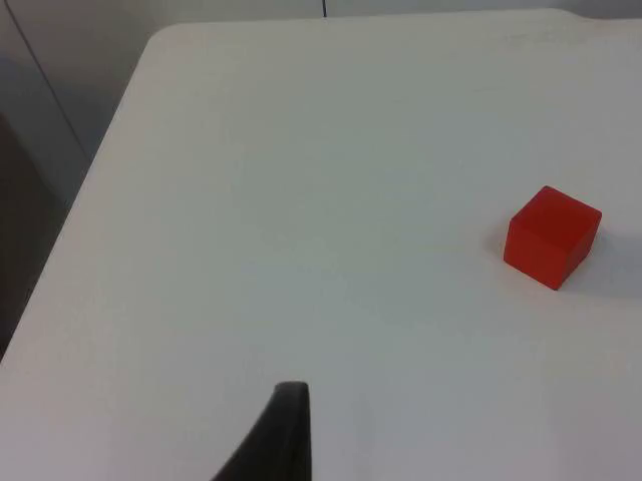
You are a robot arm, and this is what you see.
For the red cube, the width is 6.8 cm.
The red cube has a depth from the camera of 44.3 cm.
